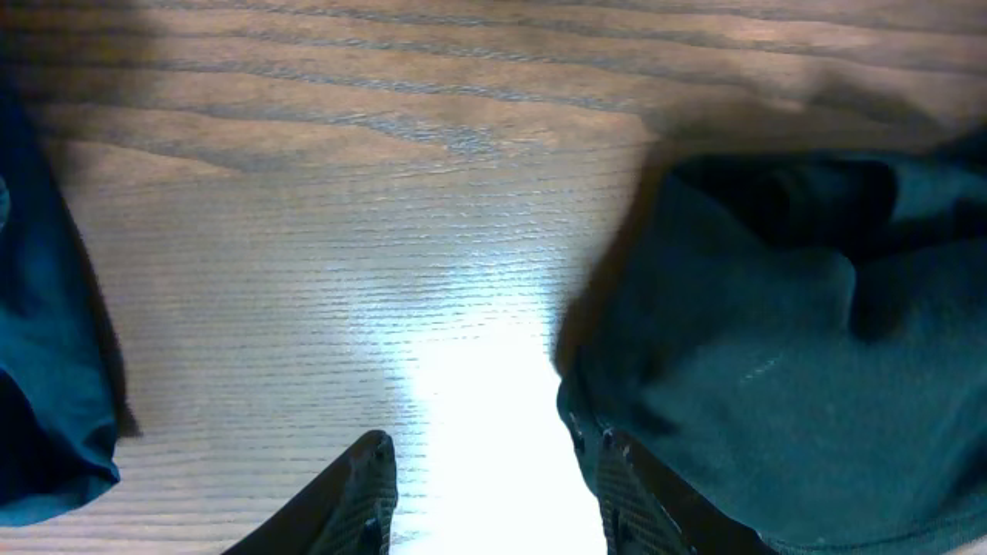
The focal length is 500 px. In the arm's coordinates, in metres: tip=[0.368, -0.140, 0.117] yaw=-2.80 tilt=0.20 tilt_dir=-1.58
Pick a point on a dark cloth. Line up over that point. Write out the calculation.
Dark cloth: pixel (782, 355)
Going straight down, the gripper lands at: (475, 278)
Gap right in the picture ≈ 0.100 m
Gap up in the picture ≈ -0.009 m
Picture right, in the arm's axes = (cos(yaw), sin(yaw)) = (cos(-2.80), sin(-2.80)) = (-0.942, -0.335)
Picture up, in the arm's axes = (-sin(yaw), cos(yaw)) = (0.335, -0.942)
Move = gap right · picture right + gap up · picture up = 0.100 · (-0.942, -0.335) + (-0.009) · (0.335, -0.942) = (-0.097, -0.025) m
Goal = tip + move = (0.368, -0.140) + (-0.097, -0.025) = (0.271, -0.165) m
Distance to move = √((-0.097)² + (-0.025)²) = 0.100 m
Lined up to begin with (within 0.02 m)? 0.100 ≥ 0.02, so no
